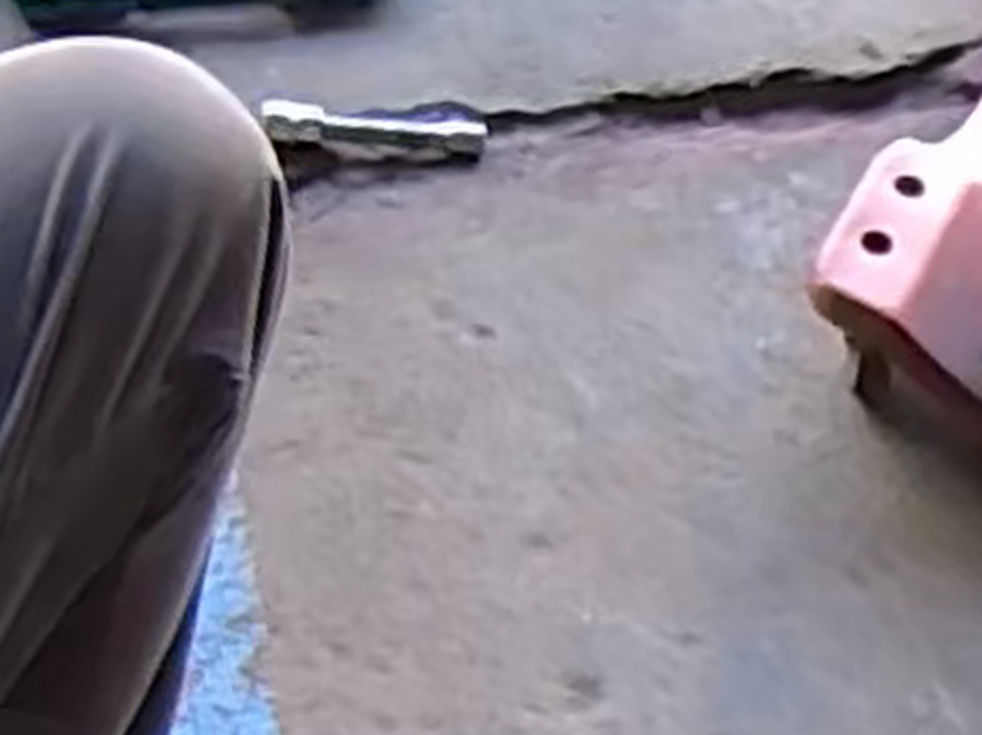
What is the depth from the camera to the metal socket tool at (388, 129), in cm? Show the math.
Edge pixels: (260, 125), (488, 141)
Real size across the line of sight ~ 15.5 cm
Size in pixels = sqrt((488 - 260)**2 + (141 - 125)**2) = 229 px
Focal length ~ 1700 px
Distance = focal length * real size / size in pixels = 1700 * 15.5 / 229 = 115.1 cm
